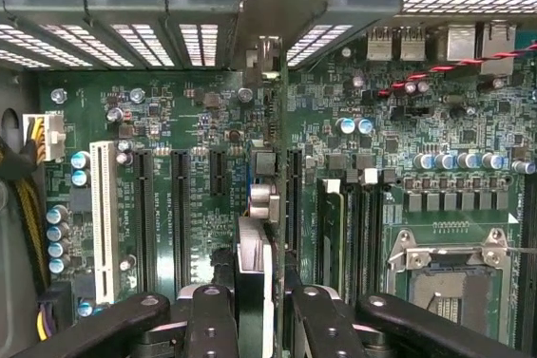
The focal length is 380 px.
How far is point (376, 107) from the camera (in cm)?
21.0
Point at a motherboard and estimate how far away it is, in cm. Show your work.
Location: (405, 177)
Edge pixels: (46, 166), (523, 197)
Size in the image = √((523 − 46)² + (197 − 166)²) = 478 px
Physical size ≈ 27.4 cm
Distance from the camera = focal length × physical size ÷ size in the image = 380 × 27.4 ÷ 478 = 21.8 cm
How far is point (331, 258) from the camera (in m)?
0.193
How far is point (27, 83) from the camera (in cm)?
19.6
